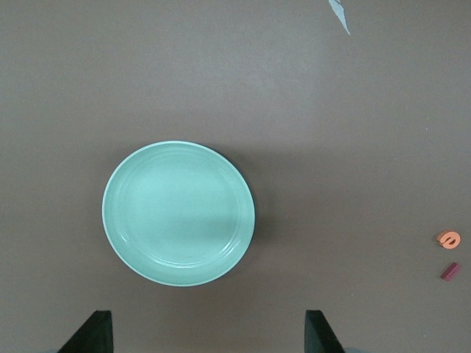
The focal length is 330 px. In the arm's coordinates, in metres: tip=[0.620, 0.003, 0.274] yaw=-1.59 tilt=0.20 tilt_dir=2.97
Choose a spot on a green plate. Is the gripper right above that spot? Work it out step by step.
Green plate: pixel (179, 216)
Spot straight below the gripper: (228, 183)
Error right in the picture ≈ -0.067 m
Error up in the picture ≈ -0.046 m
Picture right, in the arm's axes = (cos(yaw), sin(yaw)) = (cos(-1.59), sin(-1.59)) = (-0.019, -1.000)
Picture up, in the arm's axes = (-sin(yaw), cos(yaw)) = (1.000, -0.019)
Move = error right · picture right + error up · picture up = -0.067 · (-0.019, -1.000) + (-0.046) · (1.000, -0.019) = (-0.045, 0.068) m
Goal = tip + move = (0.620, 0.003) + (-0.045, 0.068) = (0.575, 0.071) m
Length of the move = √((-0.045)² + 0.068²) = 0.082 m
Lined up (within 0.02 m)? 0.082 ≥ 0.02, so no
